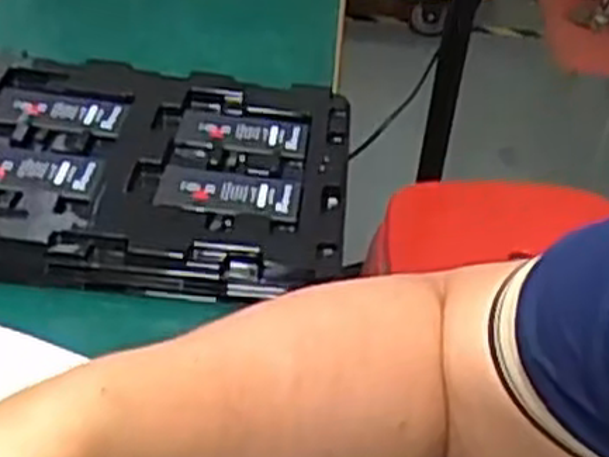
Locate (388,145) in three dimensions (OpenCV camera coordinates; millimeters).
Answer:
(117, -115, 1357)

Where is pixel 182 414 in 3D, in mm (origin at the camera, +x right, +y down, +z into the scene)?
(-37, 57, 312)

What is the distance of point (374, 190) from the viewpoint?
1.414 m

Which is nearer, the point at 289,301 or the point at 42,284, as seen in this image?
the point at 289,301

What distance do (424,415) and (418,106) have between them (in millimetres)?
964

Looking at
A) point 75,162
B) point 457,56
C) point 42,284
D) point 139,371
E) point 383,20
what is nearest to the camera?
point 139,371

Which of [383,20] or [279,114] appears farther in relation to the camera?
[383,20]

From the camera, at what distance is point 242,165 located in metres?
0.645

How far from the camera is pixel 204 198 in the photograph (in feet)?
1.998

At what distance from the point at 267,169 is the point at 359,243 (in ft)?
2.808

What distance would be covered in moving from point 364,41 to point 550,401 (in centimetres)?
201.8

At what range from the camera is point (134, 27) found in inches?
38.62

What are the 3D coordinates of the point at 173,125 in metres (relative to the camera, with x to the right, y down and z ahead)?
(-0.088, -0.070, 0.679)

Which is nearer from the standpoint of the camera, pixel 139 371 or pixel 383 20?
pixel 139 371

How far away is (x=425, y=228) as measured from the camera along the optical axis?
1097 millimetres

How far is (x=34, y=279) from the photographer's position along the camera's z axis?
1.871 ft

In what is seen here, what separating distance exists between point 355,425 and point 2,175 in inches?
13.30

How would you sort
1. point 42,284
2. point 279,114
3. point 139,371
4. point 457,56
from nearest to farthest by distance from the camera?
point 139,371
point 42,284
point 279,114
point 457,56

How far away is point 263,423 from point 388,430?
61mm

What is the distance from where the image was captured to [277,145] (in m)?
0.669

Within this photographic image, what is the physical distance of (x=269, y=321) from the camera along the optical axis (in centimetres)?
36.5

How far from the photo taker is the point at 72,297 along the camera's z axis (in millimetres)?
569

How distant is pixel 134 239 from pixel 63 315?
5.7cm
